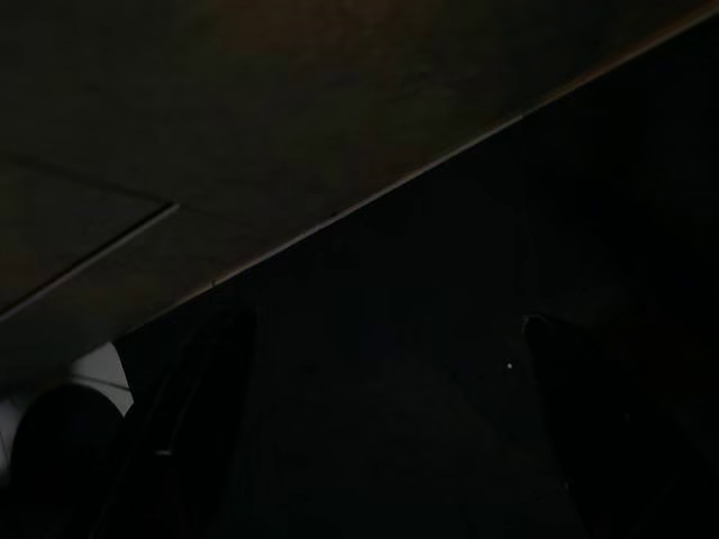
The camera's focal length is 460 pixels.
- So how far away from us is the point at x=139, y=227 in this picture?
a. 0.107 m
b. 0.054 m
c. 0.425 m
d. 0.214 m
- c.
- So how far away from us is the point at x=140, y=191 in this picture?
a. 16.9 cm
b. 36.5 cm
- b.
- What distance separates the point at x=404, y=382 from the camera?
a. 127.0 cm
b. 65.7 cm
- b.
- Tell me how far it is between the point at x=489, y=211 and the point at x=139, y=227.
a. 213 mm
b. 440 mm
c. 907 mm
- b.
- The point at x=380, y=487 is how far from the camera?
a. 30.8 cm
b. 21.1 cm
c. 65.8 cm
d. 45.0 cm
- c.
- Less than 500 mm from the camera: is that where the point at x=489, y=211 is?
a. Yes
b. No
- b.
